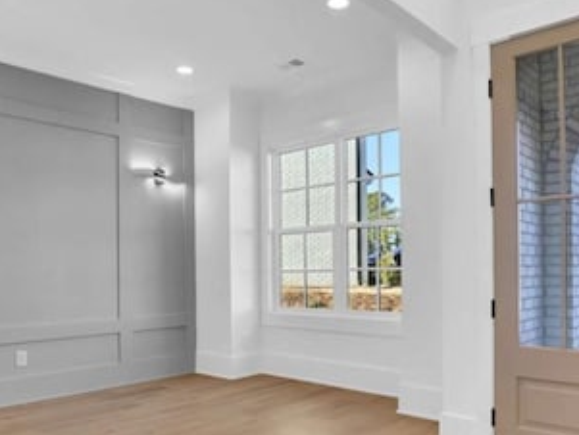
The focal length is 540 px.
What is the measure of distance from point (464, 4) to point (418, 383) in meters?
2.69

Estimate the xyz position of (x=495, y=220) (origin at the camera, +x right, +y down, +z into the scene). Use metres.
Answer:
(1.22, 0.03, 3.17)

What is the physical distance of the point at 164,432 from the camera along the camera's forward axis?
3809mm

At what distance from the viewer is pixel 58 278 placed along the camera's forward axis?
5134 millimetres

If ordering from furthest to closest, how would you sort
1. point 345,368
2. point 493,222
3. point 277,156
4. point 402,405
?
1. point 277,156
2. point 345,368
3. point 402,405
4. point 493,222

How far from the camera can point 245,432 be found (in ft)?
12.3

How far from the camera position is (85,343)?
5258 millimetres

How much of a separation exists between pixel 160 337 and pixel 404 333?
9.44ft

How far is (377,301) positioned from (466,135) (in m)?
2.25

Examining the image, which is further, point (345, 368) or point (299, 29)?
point (345, 368)

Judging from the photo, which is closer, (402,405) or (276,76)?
(402,405)

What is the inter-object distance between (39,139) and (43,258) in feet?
3.61

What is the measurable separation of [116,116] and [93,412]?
117 inches

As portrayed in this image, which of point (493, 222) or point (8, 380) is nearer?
point (493, 222)

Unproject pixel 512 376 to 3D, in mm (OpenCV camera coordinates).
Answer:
(1307, 934, 3031)

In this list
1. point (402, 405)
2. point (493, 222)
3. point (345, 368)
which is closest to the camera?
point (493, 222)

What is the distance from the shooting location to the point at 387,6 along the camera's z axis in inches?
115

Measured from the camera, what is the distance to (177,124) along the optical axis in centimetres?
632

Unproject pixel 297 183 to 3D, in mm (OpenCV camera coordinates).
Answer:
(92, -339, 5955)

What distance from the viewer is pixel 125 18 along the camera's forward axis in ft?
13.8

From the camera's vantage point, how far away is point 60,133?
5291 mm

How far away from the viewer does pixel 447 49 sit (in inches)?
134

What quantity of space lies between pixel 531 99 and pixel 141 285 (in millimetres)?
4214
